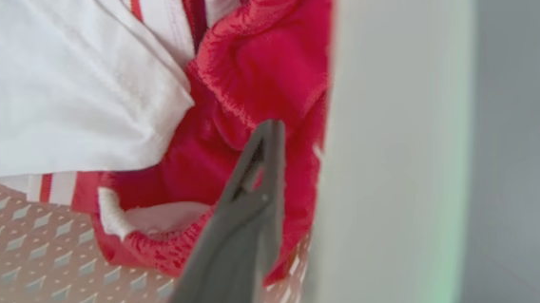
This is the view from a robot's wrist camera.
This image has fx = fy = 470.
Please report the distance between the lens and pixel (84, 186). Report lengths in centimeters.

18.4

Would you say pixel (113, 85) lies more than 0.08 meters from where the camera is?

Yes.

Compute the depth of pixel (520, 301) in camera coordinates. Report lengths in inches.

9.9

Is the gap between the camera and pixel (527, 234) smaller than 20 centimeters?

No.

